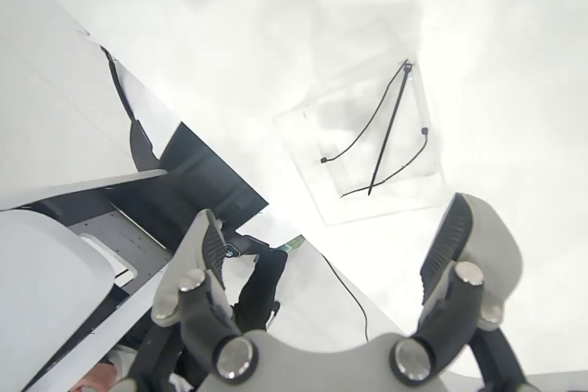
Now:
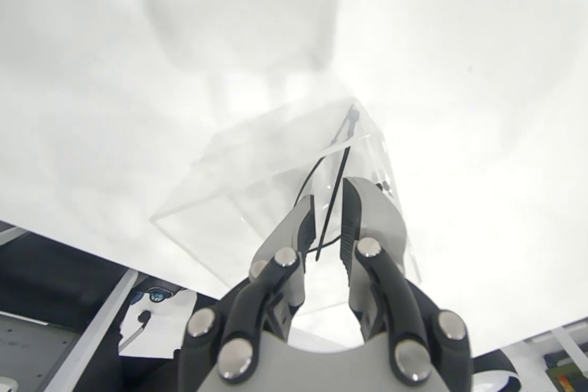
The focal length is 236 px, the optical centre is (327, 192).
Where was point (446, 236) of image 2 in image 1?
[485, 196]
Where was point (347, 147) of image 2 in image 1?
[403, 95]
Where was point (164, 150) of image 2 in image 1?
[281, 86]
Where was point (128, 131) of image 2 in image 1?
[265, 71]
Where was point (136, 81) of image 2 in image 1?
[279, 37]
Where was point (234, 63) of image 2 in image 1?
[337, 26]
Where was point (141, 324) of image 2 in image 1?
hidden
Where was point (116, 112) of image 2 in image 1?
[263, 58]
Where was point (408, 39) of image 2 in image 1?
[460, 7]
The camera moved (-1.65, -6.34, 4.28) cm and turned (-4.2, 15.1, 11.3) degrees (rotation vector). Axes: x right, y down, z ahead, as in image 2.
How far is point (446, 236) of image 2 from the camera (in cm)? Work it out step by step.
In image 1: (485, 196)
Lens distortion: small
Without the rotation = (485, 196) rotated by (4.2, -15.1, -11.3) degrees = (404, 158)
Parallax in y = 158 - 236 = -78 px
Pixels from centre = 158 - 192 = -34 px
Depth = (focal length × move down - pixels from centre × move ahead) / parallax = (236 × (-6.34) - (-34) × 4.28) / (-78) = (-1496.24 - (-145.52)) / (-78) = -1350.72 / (-78) = 17.3 cm
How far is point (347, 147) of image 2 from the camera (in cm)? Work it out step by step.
In image 1: (403, 95)
Lens distortion: small
Without the rotation = (403, 95) rotated by (4.2, -15.1, -11.3) degrees = (318, 71)
Parallax in y = 71 - 147 = -76 px
Pixels from centre = 71 - 192 = -121 px
Depth = (focal length × move down - pixels from centre × move ahead) / parallax = (236 × (-6.34) - (-121) × 4.28) / (-76) = (-1496.24 - (-517.88)) / (-76) = -978.36 / (-76) = 12.9 cm
